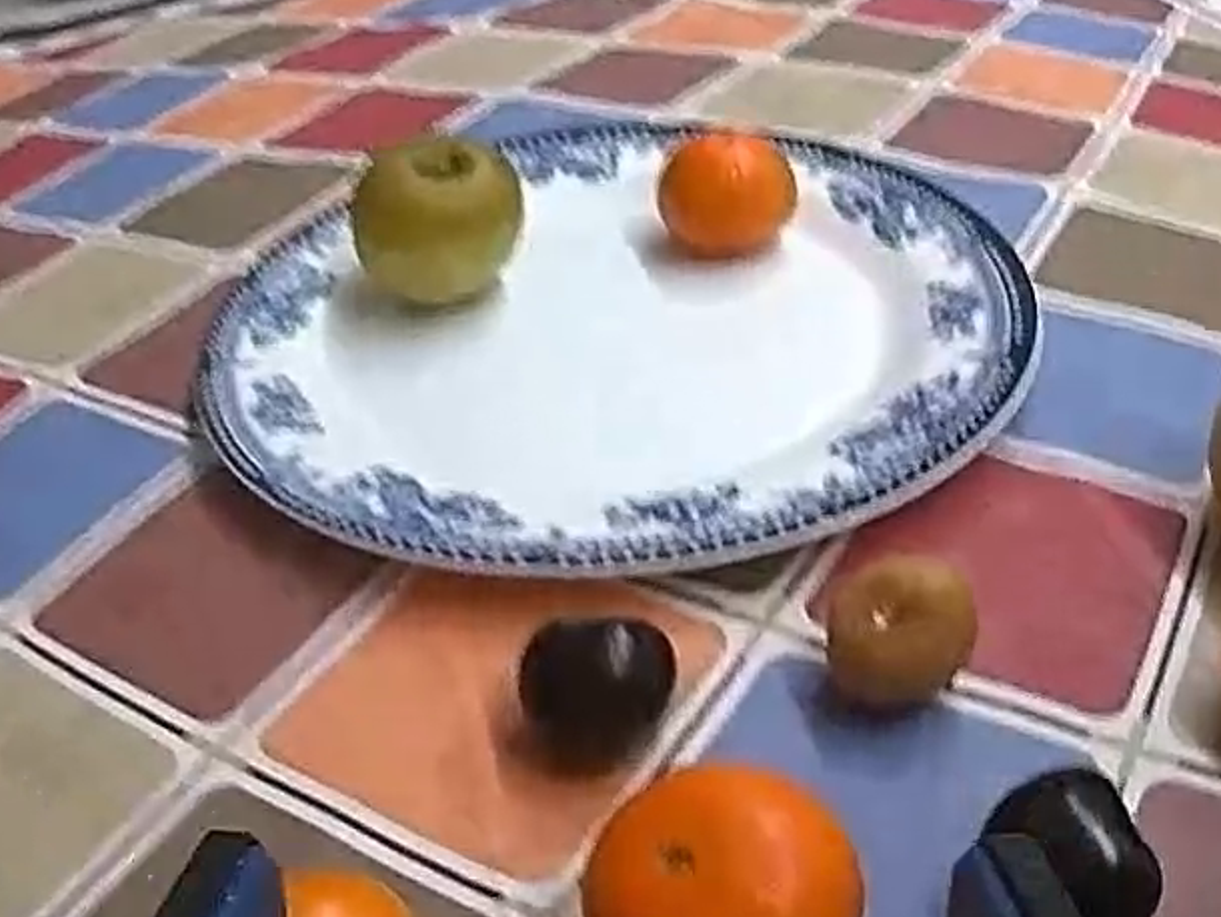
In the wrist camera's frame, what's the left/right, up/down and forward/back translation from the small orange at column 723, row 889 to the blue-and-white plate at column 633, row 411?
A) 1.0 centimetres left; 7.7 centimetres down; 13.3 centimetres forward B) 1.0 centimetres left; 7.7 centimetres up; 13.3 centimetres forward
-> B)
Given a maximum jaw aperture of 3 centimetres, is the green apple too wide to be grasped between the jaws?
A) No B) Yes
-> B)
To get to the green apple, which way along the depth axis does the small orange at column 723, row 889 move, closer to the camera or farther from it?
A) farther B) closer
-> A)
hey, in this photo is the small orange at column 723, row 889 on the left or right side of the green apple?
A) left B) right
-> B)
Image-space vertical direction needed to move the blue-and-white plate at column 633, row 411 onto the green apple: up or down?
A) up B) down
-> A)
